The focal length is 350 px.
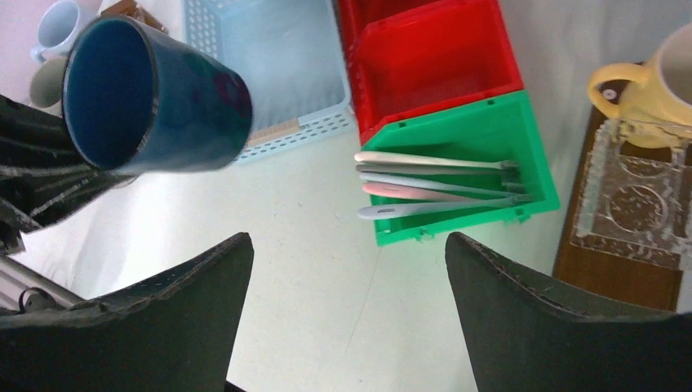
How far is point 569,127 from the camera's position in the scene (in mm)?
393

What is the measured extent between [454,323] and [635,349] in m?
0.362

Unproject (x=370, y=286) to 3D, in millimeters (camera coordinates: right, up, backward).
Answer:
(26, -106, -419)

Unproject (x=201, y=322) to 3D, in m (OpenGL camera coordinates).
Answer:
(-0.042, -0.035, -0.099)

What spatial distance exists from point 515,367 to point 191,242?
19.52 inches

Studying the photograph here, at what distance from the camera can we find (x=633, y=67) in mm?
277

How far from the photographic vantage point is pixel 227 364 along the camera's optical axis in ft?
0.395

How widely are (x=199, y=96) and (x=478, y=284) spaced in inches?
7.45

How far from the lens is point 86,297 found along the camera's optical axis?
1.762ft

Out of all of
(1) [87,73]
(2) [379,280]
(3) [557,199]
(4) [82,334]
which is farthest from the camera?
(2) [379,280]

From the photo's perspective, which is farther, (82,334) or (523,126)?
(523,126)

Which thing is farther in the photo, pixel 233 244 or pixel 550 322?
pixel 233 244

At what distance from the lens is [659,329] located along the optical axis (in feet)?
0.151

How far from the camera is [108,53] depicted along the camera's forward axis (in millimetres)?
222

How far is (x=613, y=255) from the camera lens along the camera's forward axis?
13.09 inches

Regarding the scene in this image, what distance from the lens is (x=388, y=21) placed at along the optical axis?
15.56 inches

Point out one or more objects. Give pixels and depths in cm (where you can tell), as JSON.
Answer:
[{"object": "light blue basket", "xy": [277, 49], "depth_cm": 53.0}, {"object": "clear holder", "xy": [628, 204]}, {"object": "dark brown tray", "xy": [620, 282], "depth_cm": 32.7}, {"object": "green bin", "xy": [457, 131], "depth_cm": 38.4}, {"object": "cream mug", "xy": [661, 82], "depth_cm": 26.1}]

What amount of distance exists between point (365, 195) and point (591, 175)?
0.239 m
